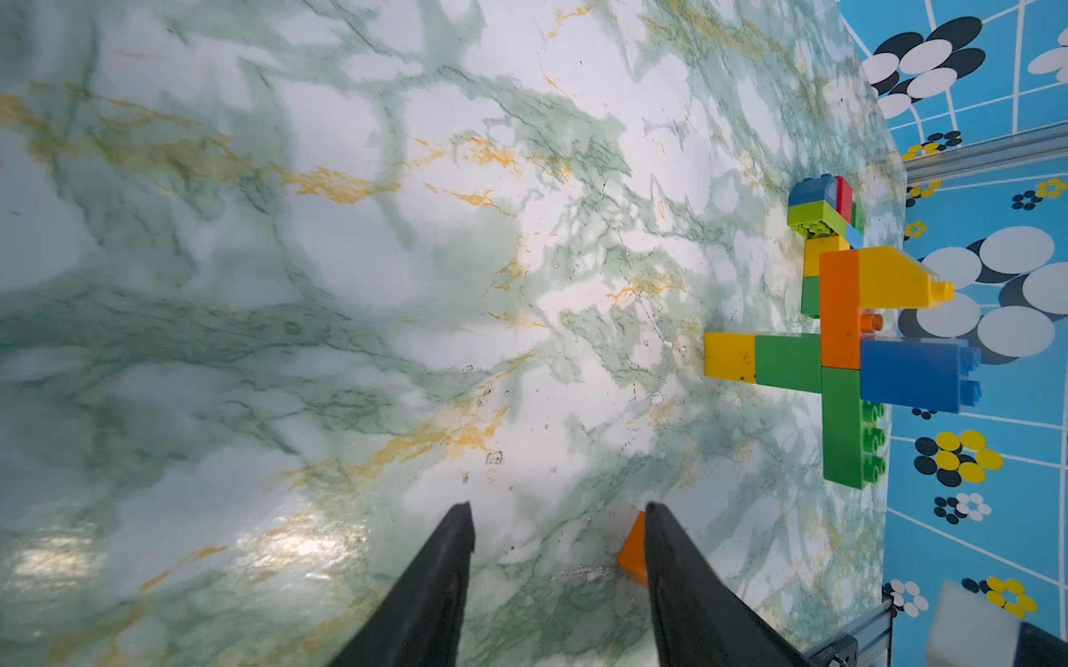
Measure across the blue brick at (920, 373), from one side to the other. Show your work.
True span ≈ 3.3 cm
Endpoints: (920, 339), (920, 407)
Apparent span = 407 - 339 = 68 px
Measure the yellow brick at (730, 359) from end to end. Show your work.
True span ≈ 3.2 cm
Endpoints: (730, 332), (730, 379)
Apparent span = 379 - 332 = 47 px
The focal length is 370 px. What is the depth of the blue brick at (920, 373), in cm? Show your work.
Depth = focal length · true span / apparent span = 370 · 3.3 / 68 = 18.0 cm
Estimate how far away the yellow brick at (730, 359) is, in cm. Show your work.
Depth = focal length · true span / apparent span = 370 · 3.2 / 47 = 25.2 cm
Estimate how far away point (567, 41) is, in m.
0.207
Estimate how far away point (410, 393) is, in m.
0.156
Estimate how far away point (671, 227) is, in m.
0.263
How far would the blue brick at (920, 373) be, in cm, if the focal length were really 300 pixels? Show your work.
Depth = focal length · true span / apparent span = 300 · 3.3 / 68 = 14.6 cm
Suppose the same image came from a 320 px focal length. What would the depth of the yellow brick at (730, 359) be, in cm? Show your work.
Depth = focal length · true span / apparent span = 320 · 3.2 / 47 = 21.8 cm
